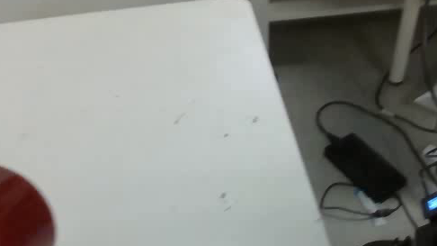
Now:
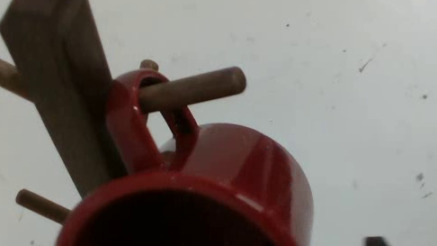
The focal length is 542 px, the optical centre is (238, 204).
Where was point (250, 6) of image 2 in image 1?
[86, 85]
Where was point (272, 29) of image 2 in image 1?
[104, 100]
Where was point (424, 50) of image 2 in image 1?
[226, 100]
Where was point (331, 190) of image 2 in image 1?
[153, 216]
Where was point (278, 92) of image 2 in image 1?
[110, 148]
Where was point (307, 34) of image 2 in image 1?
[133, 101]
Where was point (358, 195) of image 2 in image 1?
[175, 216]
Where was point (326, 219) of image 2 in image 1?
[150, 238]
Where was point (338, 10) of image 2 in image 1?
[158, 79]
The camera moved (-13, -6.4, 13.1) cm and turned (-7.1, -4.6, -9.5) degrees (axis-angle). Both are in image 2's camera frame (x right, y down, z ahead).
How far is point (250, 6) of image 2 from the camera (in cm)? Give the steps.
Match in image 1: (86, 85)
Lens distortion: small
Corrected for the turn = (86, 85) rotated by (7.1, 4.6, 9.5) degrees = (155, -5)
Disparity in x = 155 - 250 = -95 px
Pixels from centre = 155 - 238 = -83 px
Depth = (focal length · move right - pixels from centre · move ahead) / disparity = (542 · (-13) - (-83) · 13.1) / (-95) = (-7046 - (-1087.3)) / (-95) = -5958.7 / (-95) = 62.7 cm
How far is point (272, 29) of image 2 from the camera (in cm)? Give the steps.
Match in image 1: (104, 100)
Lens distortion: small
Corrected for the turn = (104, 100) rotated by (7.1, 4.6, 9.5) degrees = (170, 13)
Disparity in x = 170 - 272 = -102 px
Pixels from centre = 170 - 238 = -68 px
Depth = (focal length · move right - pixels from centre · move ahead) / disparity = (542 · (-13) - (-68) · 13.1) / (-102) = (-7046 - (-890.8)) / (-102) = -6155.2 / (-102) = 60.3 cm
